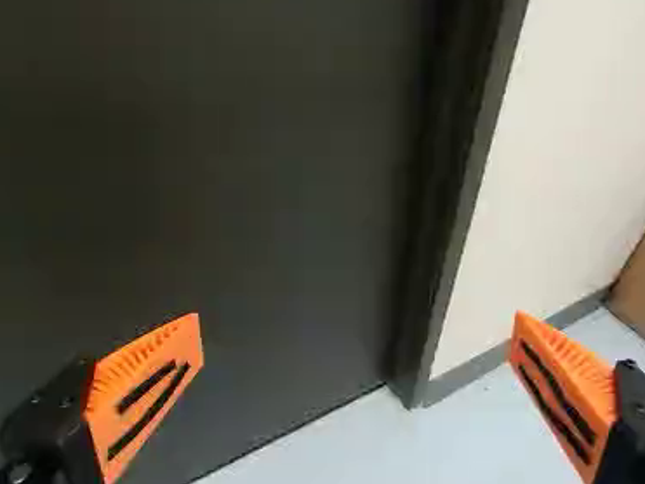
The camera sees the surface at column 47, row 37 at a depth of 37 cm.
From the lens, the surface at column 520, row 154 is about 60 cm away.
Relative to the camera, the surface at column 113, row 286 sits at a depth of 56 cm.
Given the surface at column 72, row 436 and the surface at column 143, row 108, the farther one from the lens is the surface at column 143, row 108.
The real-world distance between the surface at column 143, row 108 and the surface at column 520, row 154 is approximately 51 cm.
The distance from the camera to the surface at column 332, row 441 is 95 cm.
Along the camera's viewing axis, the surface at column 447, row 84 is 53 cm out.
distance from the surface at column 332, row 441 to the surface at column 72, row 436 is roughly 93 cm
